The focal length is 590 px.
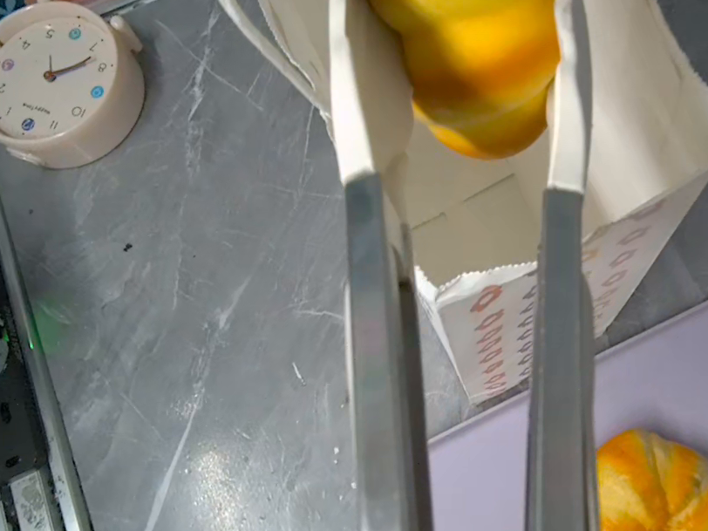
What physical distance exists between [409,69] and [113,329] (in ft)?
1.429

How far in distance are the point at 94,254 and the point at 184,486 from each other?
196mm

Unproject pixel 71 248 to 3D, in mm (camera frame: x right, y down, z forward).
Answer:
(-220, -9, 538)

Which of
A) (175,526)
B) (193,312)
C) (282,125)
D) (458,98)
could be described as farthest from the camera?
(282,125)

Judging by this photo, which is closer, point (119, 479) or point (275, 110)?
point (119, 479)

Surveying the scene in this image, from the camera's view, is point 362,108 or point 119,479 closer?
point 362,108

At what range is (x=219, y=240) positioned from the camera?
51.3cm

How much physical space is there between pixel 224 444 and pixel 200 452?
0.018m

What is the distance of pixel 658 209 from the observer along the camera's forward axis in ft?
0.639

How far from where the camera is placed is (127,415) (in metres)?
0.482

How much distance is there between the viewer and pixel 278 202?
51.3 centimetres

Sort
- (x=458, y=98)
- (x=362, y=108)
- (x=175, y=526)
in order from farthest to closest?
(x=175, y=526) → (x=458, y=98) → (x=362, y=108)

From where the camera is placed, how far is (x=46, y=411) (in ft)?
1.622

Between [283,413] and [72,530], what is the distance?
168mm

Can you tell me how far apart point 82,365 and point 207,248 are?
0.126 m

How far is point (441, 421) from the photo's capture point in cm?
42.6

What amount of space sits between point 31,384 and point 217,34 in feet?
1.028

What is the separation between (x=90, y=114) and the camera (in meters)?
0.528

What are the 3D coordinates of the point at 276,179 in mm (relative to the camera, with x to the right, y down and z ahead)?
(-56, -65, 519)

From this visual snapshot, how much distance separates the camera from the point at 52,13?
1.873 feet

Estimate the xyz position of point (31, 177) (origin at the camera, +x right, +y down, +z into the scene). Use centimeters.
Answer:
(-25.9, -6.5, 56.8)

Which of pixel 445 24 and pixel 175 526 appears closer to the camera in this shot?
pixel 445 24

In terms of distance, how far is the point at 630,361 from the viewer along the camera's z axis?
40.4cm
